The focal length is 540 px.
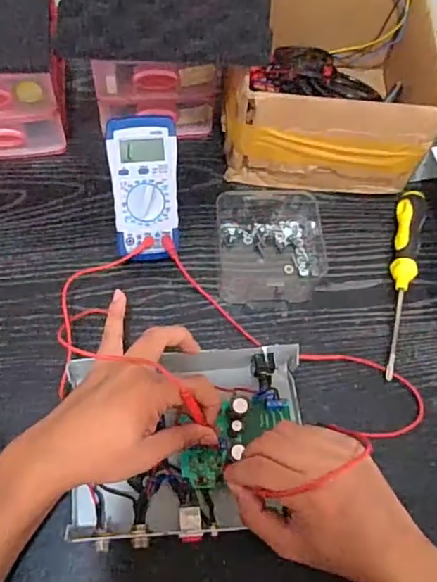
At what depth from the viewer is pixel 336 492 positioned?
361mm

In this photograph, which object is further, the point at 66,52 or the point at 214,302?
the point at 214,302

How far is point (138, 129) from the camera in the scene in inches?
20.53

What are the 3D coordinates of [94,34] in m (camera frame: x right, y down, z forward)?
(-0.112, -0.233, 0.482)

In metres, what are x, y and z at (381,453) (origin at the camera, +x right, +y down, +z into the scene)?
(0.149, 0.149, 0.511)

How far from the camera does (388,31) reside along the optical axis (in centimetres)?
65.8

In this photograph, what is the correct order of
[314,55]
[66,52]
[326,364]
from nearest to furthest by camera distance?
1. [66,52]
2. [326,364]
3. [314,55]

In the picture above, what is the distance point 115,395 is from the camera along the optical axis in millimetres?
398

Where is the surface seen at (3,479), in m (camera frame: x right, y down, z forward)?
(-0.152, 0.133, 0.373)

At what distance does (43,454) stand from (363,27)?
0.60 m

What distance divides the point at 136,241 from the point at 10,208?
0.16 m

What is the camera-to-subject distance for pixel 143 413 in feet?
1.30

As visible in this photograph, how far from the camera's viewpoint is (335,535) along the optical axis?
36.1cm

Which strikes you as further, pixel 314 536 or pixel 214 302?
pixel 214 302

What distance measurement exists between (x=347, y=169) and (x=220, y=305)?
0.20 metres

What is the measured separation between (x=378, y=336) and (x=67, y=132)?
16.65 inches

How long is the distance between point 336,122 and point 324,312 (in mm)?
187

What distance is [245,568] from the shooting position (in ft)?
1.55

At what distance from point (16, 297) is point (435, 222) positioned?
1.512ft

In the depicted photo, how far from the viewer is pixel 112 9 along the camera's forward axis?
48.7 cm

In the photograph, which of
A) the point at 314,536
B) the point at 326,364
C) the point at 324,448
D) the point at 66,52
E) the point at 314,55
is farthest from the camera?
the point at 314,55

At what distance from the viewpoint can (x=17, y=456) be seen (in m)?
0.38

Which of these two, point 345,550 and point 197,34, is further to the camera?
point 197,34
